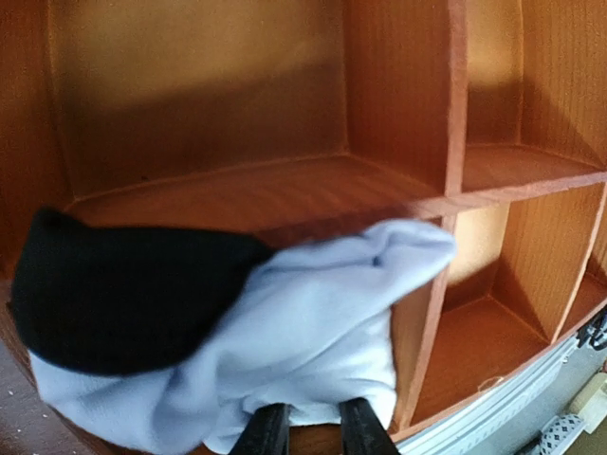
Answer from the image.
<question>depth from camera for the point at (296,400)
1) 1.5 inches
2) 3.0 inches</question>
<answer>2</answer>
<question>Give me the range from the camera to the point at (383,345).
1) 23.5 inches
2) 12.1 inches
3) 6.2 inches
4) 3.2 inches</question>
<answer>4</answer>
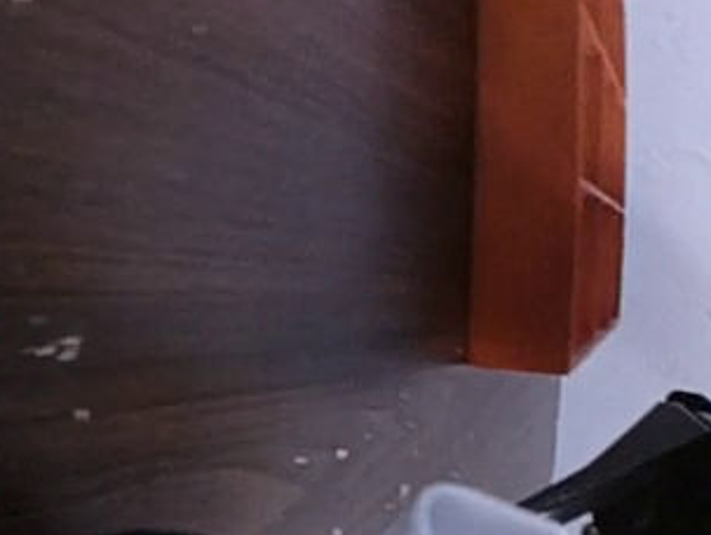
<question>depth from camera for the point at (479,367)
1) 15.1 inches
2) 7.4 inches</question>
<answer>1</answer>
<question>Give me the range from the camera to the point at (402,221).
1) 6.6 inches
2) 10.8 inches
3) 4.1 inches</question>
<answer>2</answer>
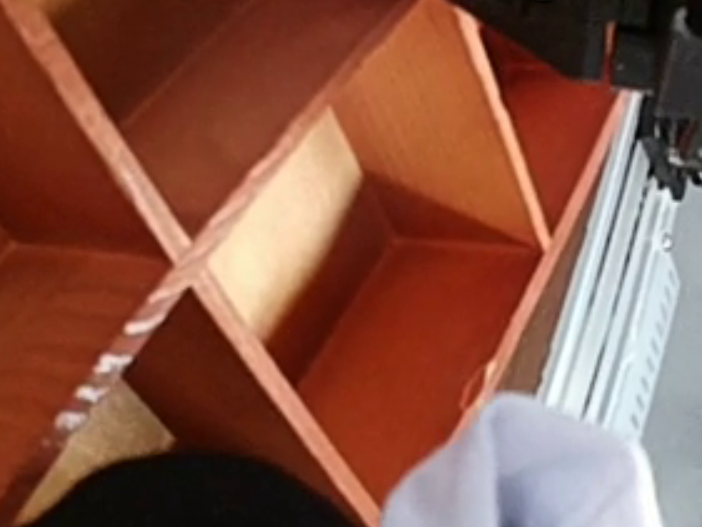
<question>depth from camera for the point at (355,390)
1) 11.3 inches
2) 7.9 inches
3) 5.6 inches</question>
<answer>2</answer>
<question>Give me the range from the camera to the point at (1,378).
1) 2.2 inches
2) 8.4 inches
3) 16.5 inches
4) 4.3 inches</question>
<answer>4</answer>
